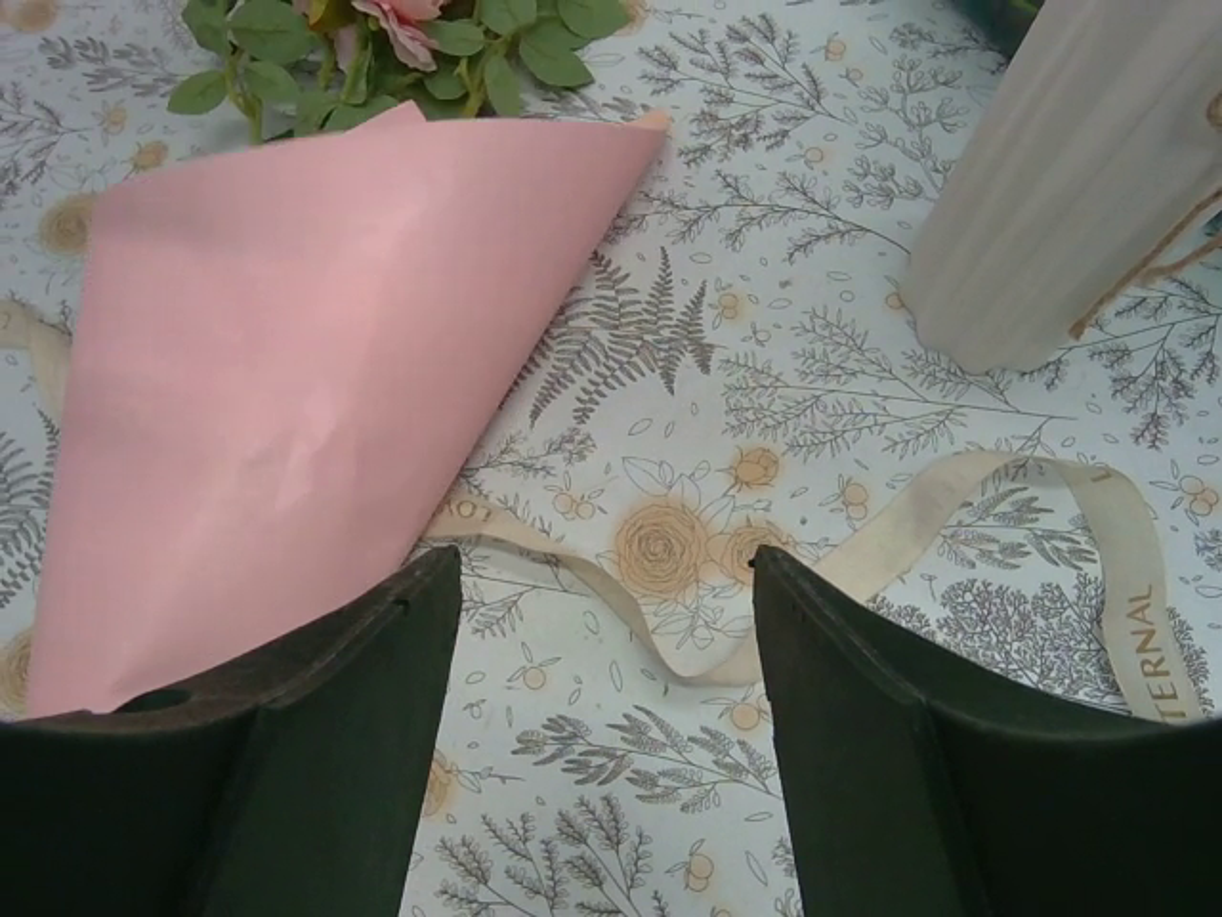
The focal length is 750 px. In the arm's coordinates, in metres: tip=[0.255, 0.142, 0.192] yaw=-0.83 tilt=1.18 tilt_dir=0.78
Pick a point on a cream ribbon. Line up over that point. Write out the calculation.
Cream ribbon: at (884, 549)
Going straight down, the gripper lands at: (650, 638)
Error right in the image ≈ 0.100 m
Error up in the image ≈ 0.037 m
Image right, in the arm's axes = (cos(yaw), sin(yaw)) = (cos(-0.83), sin(-0.83)) = (0.675, -0.738)
Image up, in the arm's axes = (-sin(yaw), cos(yaw)) = (0.738, 0.675)
Move = error right × image right + error up × image up = 0.100 × (0.675, -0.738) + 0.037 × (0.738, 0.675) = (0.095, -0.049) m
New position = tip + move = (0.255, 0.142) + (0.095, -0.049) = (0.350, 0.093) m
Length of the move = √(0.095² + (-0.049)²) = 0.107 m
Already lined up (within 0.02 m)? 0.107 ≥ 0.02, so no
